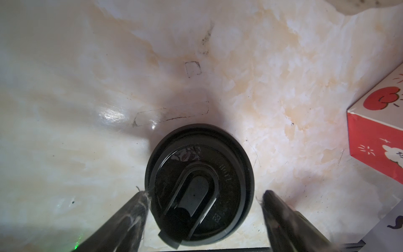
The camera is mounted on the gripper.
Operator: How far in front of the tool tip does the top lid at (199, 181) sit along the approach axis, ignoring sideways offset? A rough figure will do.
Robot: 1 cm
